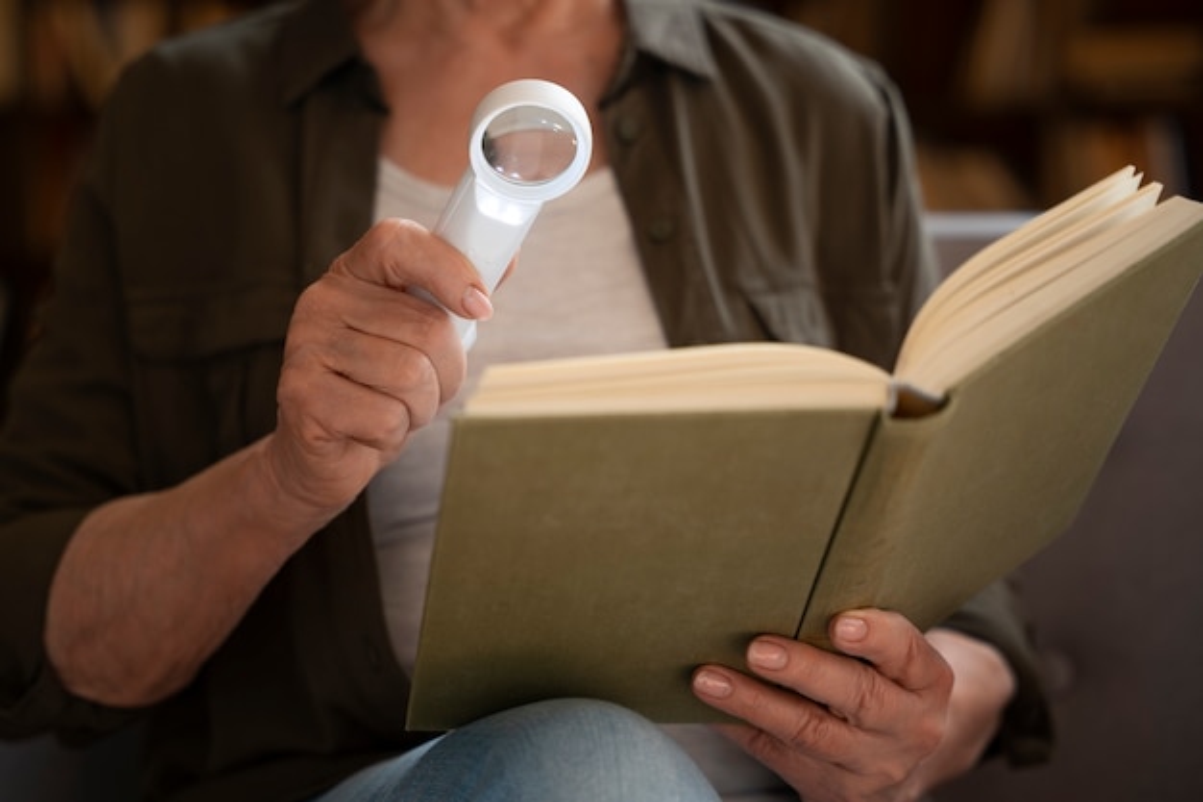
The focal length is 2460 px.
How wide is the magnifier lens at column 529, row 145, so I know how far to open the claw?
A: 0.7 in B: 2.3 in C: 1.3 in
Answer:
C
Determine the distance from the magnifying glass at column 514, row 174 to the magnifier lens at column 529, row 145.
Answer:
0.5 in.
